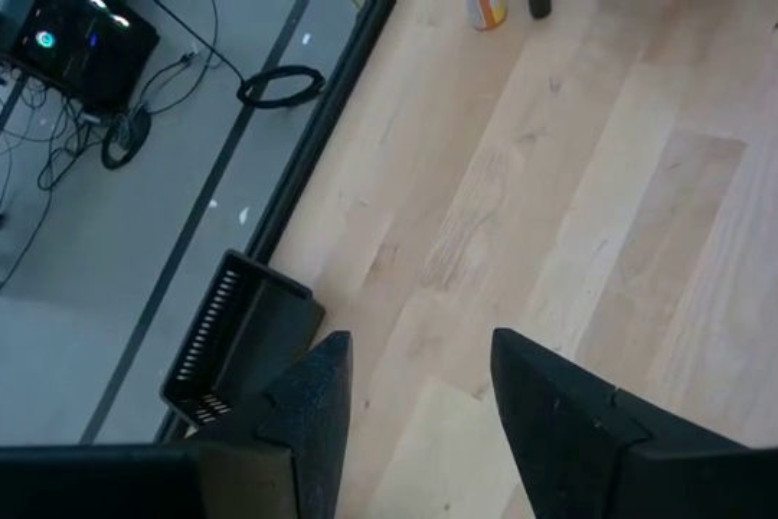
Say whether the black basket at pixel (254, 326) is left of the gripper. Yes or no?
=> Yes
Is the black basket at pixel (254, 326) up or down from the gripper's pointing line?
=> Down
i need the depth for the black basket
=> About 467 millimeters
